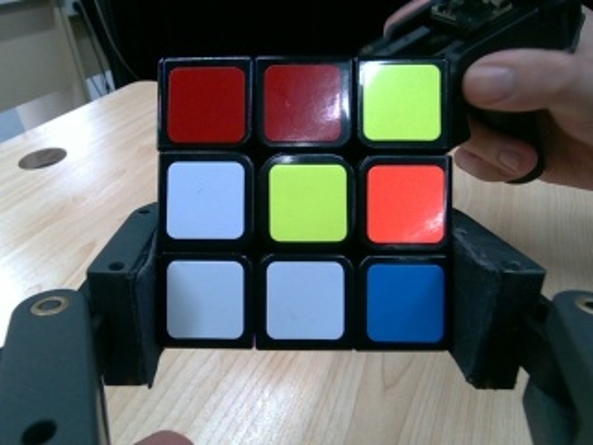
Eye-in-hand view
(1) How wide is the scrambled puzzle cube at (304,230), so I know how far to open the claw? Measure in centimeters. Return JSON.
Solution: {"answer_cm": 5.9}
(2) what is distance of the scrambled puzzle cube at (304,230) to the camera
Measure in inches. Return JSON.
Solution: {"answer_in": 3.2}
